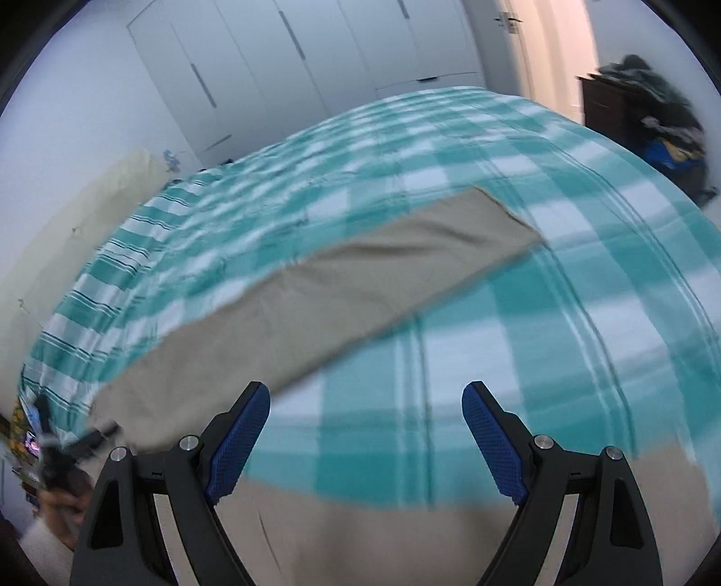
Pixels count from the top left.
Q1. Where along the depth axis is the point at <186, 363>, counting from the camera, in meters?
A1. roughly 0.342 meters

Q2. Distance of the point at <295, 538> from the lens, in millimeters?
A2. roughly 152 millimeters

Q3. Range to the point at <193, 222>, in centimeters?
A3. roughly 84.7 centimeters

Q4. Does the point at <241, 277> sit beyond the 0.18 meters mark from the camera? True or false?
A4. true

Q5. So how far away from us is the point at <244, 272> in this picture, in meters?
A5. roughly 0.445 meters

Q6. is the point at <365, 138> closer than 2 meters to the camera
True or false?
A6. true

